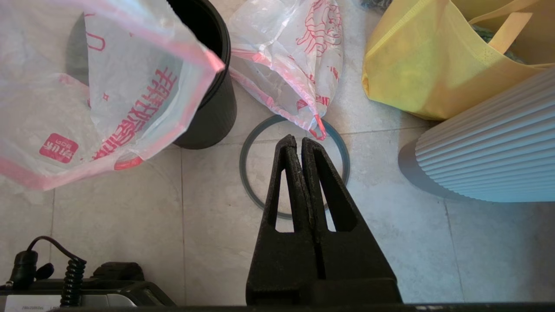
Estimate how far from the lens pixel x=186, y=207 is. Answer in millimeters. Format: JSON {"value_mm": 650}
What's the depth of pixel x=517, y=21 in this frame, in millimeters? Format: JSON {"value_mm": 446}
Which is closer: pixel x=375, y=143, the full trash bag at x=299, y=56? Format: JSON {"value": "full trash bag at x=299, y=56"}
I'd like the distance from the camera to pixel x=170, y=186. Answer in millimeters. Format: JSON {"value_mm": 658}
